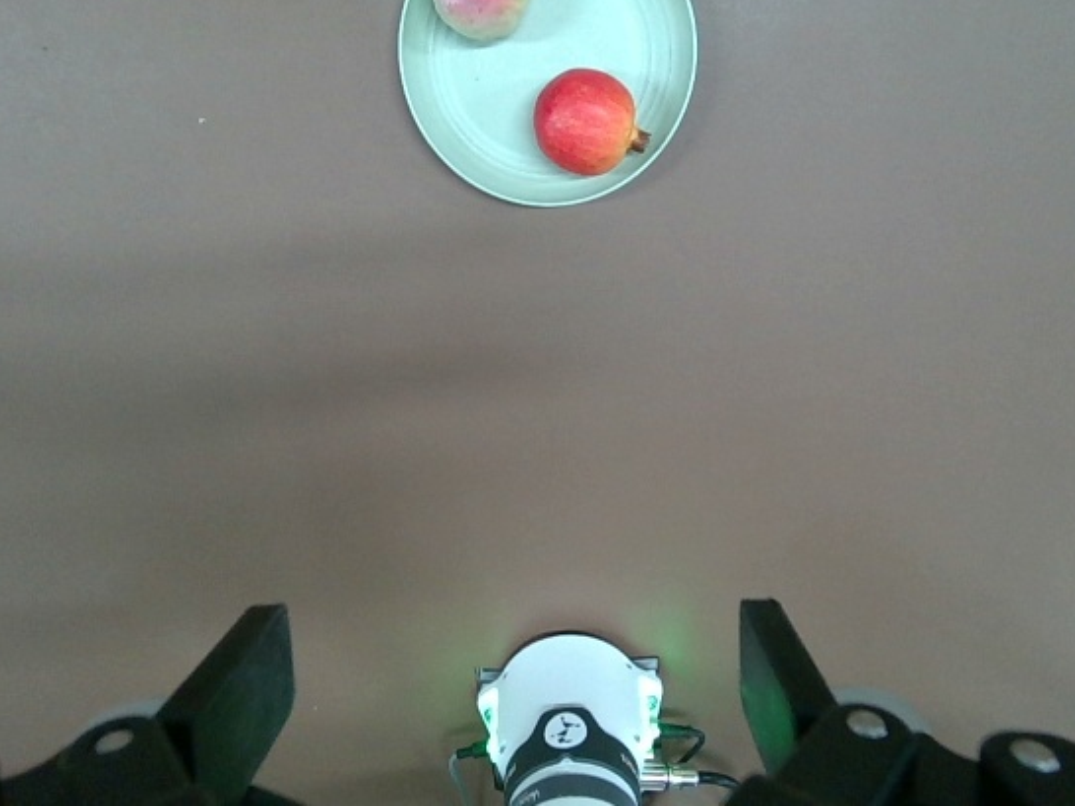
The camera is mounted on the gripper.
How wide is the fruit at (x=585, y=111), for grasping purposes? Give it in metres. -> 0.073
